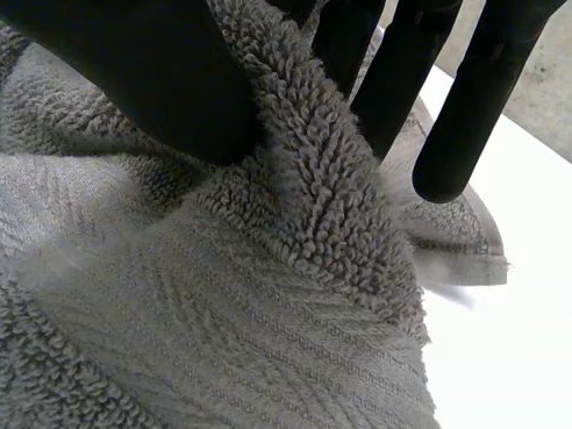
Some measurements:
**Question:** How far into the scene is the spot at [566, 292], counting from the camera?
**Answer:** Roughly 33.2 cm from the viewpoint.

**Question:** How far apart are the spot at [566, 292] and the spot at [530, 111] in real space, point to point?
**Answer:** Approximately 38.4 cm.

**Question:** If you measured from the camera, how much farther would the spot at [526, 242] be than the spot at [449, 383]?
**Answer:** Roughly 14.1 cm.

